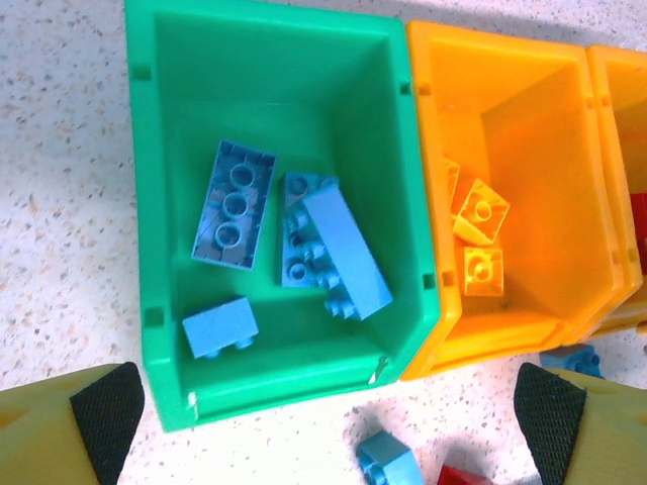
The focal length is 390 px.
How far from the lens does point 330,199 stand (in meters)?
0.18

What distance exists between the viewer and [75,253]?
19.8 centimetres

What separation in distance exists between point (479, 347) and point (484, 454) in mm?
94

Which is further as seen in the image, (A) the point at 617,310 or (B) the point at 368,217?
(A) the point at 617,310

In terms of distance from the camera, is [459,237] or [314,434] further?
[459,237]

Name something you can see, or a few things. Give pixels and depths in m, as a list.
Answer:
- blue brick [389,464]: 0.209 m
- green bin [334,121]: 0.243 m

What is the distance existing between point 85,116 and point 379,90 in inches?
6.07

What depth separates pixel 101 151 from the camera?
0.680 feet

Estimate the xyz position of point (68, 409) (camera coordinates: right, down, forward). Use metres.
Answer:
(-0.045, 0.030, 0.069)

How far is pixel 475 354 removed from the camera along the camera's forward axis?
0.23 metres

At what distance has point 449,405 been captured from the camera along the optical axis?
25.9 centimetres

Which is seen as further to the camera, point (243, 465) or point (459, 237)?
point (459, 237)

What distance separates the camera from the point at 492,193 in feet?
0.85

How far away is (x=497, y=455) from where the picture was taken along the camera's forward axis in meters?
0.27

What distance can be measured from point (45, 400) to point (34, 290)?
0.15m

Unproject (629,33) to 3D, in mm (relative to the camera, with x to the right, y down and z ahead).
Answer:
(283, -192, 361)

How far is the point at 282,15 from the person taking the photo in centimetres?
16.4

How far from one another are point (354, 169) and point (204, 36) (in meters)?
0.10
